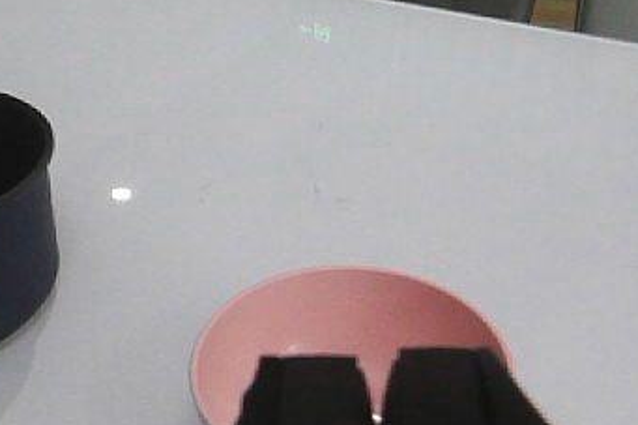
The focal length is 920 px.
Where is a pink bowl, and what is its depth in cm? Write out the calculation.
Position in the image: (363, 313)
Edge pixels: (192, 367), (484, 318)
Span in pixels = √((484 − 192)² + (367 − 318)²) = 296 px
Physical span ≈ 13.0 cm
Depth = focal length × physical span ÷ span in pixels = 920 × 13.0 ÷ 296 = 40.4 cm
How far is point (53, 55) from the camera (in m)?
0.800
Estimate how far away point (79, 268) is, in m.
0.529
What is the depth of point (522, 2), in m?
1.247
